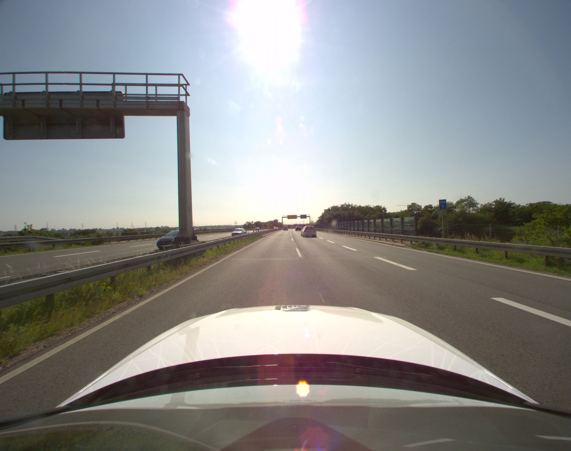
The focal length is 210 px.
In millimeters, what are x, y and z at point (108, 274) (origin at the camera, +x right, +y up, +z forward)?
(-3819, -1042, 4520)

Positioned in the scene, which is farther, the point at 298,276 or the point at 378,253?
the point at 378,253

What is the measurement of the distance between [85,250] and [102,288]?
17.7 meters

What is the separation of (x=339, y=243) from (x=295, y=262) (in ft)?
34.9

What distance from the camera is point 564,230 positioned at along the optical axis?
7710mm

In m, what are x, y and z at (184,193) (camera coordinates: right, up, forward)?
(-4.43, 1.29, 9.05)

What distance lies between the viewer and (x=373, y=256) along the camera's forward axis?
10.5 m

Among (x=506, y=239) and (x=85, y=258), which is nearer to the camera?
(x=506, y=239)

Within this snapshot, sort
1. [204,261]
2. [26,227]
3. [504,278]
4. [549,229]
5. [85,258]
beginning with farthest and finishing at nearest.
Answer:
[26,227], [85,258], [549,229], [204,261], [504,278]

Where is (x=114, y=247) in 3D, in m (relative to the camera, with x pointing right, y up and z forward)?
(-15.40, -2.04, 18.78)

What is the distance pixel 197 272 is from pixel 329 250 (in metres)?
8.16

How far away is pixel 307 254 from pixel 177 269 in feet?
21.1

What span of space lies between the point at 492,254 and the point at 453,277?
19.0 feet

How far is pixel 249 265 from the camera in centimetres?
832

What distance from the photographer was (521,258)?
8.50 m

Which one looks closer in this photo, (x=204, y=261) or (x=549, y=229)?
(x=204, y=261)

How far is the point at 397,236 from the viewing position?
1705cm

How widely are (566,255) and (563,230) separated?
13.4 feet

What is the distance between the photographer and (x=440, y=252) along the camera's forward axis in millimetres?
11834

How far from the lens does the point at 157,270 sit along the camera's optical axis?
6376mm

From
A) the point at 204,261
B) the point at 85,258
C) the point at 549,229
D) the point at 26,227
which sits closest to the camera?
the point at 204,261

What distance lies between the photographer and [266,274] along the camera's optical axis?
6826 millimetres

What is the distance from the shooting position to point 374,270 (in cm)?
710
